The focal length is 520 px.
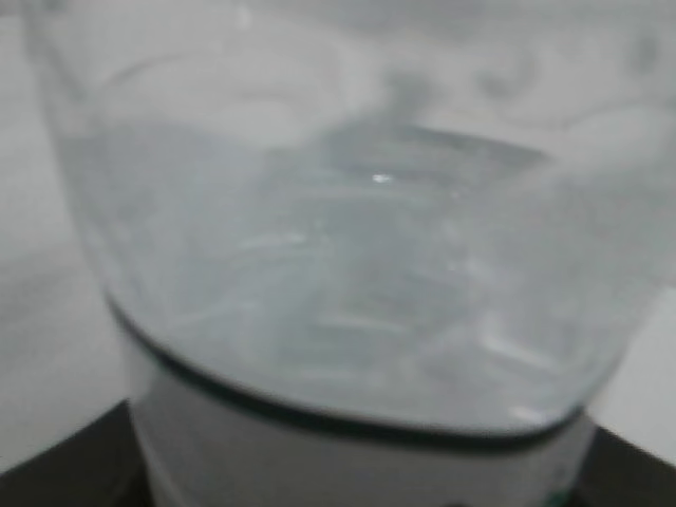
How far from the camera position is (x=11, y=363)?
0.27 meters

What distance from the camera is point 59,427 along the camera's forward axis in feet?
0.81

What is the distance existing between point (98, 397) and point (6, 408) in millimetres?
41

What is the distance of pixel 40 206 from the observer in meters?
0.39

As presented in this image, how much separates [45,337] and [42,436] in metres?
0.07

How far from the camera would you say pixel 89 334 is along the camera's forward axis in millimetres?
294

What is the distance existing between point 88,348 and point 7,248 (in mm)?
115

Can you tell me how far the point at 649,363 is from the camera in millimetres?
312

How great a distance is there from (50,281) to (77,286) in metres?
0.02

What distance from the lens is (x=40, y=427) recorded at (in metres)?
0.24

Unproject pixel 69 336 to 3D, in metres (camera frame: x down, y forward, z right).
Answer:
(0.057, 0.292, -0.151)

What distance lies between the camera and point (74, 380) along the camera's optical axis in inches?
10.55

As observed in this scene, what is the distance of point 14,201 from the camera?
1.282 ft

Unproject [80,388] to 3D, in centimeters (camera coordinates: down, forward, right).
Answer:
(7.8, 26.5, -13.1)
